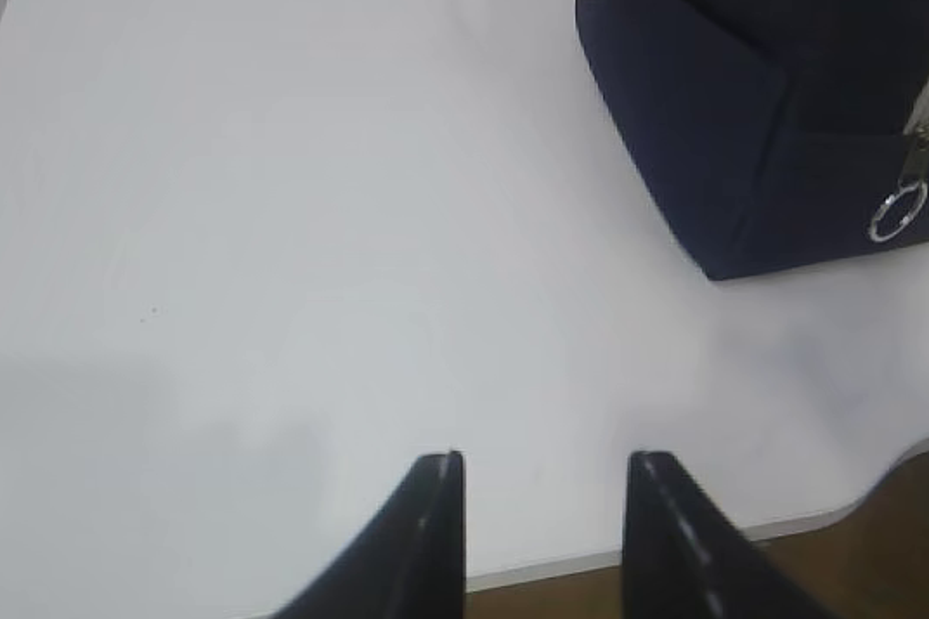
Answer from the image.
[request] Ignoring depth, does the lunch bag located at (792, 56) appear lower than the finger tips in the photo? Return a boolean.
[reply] False
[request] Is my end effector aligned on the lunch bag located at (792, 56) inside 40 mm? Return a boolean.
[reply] False
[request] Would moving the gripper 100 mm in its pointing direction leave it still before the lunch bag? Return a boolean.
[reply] True
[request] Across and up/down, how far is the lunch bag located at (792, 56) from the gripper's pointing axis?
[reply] Right 93 mm, up 39 mm
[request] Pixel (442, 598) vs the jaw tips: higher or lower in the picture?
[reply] Lower
